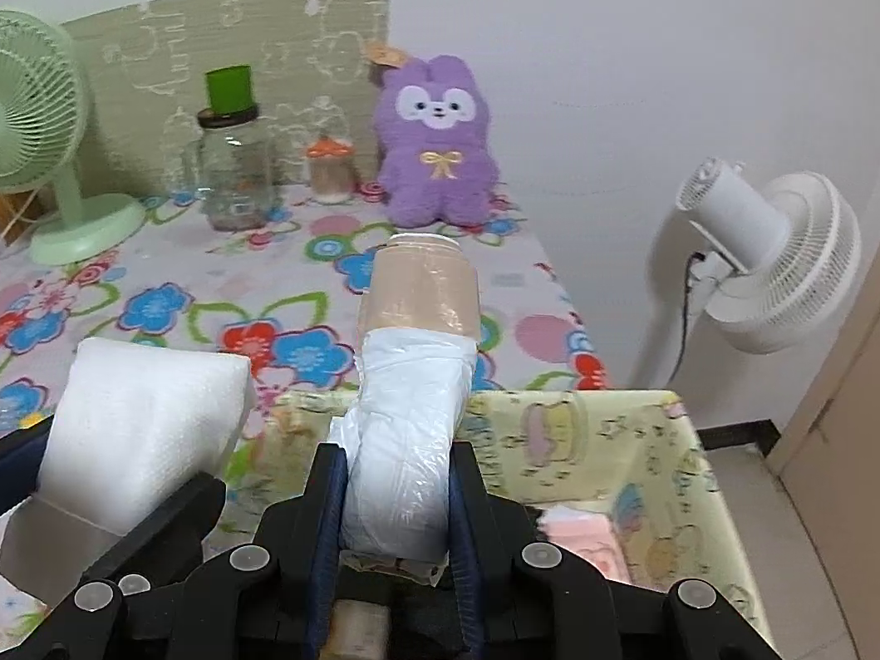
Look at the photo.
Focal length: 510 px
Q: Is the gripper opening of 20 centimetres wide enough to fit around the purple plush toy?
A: Yes
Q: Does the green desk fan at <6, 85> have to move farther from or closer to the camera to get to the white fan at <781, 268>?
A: Farther
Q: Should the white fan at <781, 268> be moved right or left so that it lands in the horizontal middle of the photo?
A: Left
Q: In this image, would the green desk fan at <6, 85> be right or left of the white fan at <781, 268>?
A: Left
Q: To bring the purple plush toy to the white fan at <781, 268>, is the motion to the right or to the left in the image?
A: Right
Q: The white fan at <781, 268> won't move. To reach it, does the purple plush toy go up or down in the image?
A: Down
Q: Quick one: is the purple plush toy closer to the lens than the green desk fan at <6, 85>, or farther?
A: Farther
